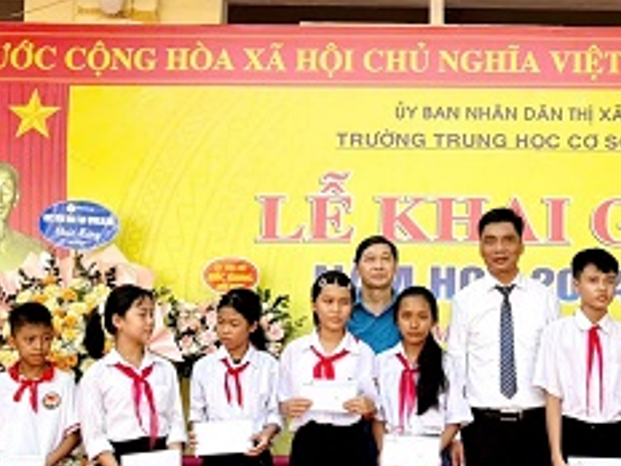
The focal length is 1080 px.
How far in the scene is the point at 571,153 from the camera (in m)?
5.17

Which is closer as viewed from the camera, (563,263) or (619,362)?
(619,362)

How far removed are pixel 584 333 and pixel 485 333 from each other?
1.01 feet

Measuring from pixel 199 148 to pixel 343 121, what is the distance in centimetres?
72

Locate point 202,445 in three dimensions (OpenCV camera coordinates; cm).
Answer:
(-32, 63, 321)

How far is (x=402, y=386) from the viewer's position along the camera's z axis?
327 centimetres

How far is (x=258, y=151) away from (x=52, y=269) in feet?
3.65

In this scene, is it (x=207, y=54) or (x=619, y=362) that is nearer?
(x=619, y=362)

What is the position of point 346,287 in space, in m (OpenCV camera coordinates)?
(0.11, 0.17, 3.28)

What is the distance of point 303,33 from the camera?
539cm

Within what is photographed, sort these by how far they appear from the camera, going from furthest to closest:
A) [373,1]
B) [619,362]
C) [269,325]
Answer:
1. [373,1]
2. [269,325]
3. [619,362]

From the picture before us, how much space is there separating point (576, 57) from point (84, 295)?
2.59m

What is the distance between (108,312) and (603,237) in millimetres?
2684

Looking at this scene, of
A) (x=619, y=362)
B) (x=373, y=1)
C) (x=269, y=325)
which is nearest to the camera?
(x=619, y=362)

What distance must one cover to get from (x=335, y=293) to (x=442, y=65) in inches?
92.5

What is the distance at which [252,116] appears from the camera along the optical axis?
5.37 meters

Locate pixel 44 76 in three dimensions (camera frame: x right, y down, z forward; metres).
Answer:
(-1.30, -0.77, 5.51)

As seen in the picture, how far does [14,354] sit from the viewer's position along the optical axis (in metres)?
4.64

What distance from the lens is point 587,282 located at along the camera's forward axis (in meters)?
3.17

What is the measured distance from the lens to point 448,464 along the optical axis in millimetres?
3327

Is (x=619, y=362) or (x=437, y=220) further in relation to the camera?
(x=437, y=220)

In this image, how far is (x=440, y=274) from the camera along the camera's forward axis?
5.15 m

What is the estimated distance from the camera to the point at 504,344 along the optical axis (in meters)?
3.27
